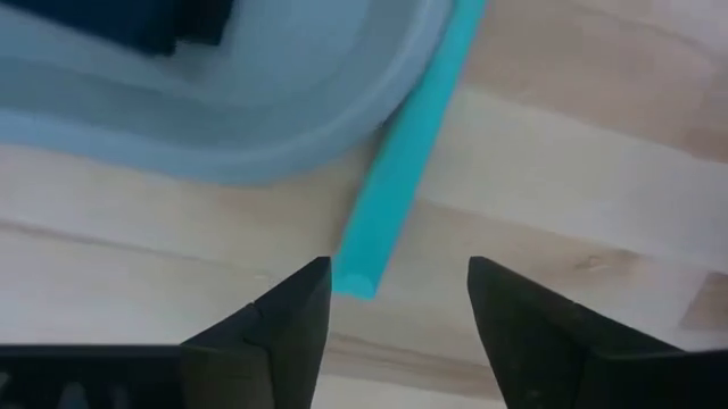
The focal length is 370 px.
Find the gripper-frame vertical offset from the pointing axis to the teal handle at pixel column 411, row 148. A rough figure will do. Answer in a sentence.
The up/down offset of the teal handle at pixel column 411, row 148 from the tool axis, in gripper coordinates, is 3cm up.
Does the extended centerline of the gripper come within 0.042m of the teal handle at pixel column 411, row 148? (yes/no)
yes
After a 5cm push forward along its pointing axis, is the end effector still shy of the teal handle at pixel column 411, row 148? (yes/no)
no
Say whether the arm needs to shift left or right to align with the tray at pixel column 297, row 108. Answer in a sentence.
In this image, the tray at pixel column 297, row 108 sits on the gripper's left.
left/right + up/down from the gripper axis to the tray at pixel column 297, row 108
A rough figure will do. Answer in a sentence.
Aligning the claw with the tray at pixel column 297, row 108 in the gripper frame takes 3cm left and 4cm up.
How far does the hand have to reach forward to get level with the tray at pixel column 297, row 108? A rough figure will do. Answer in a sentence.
The forward distance from the fingertips along the approach axis to the tray at pixel column 297, row 108 is 2cm.
